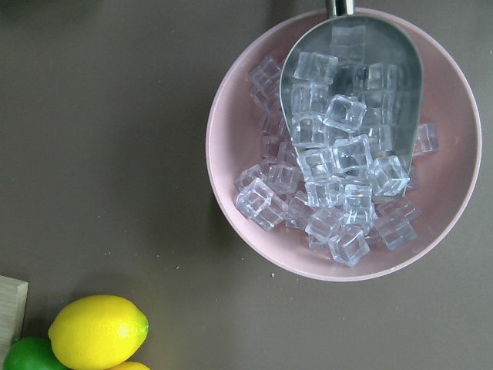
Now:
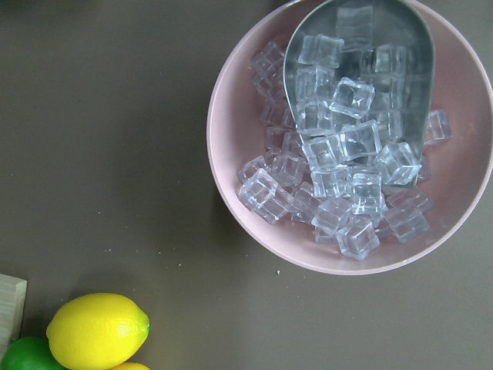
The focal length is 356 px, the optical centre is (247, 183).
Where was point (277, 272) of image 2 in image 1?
[272, 275]
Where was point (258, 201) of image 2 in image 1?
[254, 209]
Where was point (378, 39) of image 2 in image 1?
[370, 57]
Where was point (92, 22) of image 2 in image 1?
[93, 31]
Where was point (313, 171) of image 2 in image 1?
[307, 182]
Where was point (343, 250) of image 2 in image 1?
[334, 257]
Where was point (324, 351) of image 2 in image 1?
[316, 350]
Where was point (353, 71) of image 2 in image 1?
[347, 86]
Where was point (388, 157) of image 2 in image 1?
[378, 170]
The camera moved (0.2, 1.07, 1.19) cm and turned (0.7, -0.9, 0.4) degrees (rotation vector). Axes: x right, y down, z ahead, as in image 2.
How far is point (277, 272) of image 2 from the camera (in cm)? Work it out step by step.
Same point in image 1: (272, 275)
Lens distortion: small
Without the rotation = (272, 275) rotated by (-0.7, 0.9, -0.4) degrees = (278, 280)
Parallax in y = 280 − 272 = 8 px, too small to triangulate
Depth by eye ≈ 35.4 cm
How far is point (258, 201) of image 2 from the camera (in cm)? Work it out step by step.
Same point in image 1: (254, 209)
Lens distortion: small
Without the rotation = (254, 209) rotated by (-0.7, 0.9, -0.4) degrees = (260, 213)
Parallax in y = 213 − 201 = 12 px
Pixels from centre = 213 − 183 = 30 px
Depth = (focal length × move down − pixels from centre × move ahead) ÷ parallax = (356 × 1.07 − 30 × 1.19) ÷ 12 = (380.92 − 35.7) ÷ 12 = 345.22 ÷ 12 = 28.8 cm
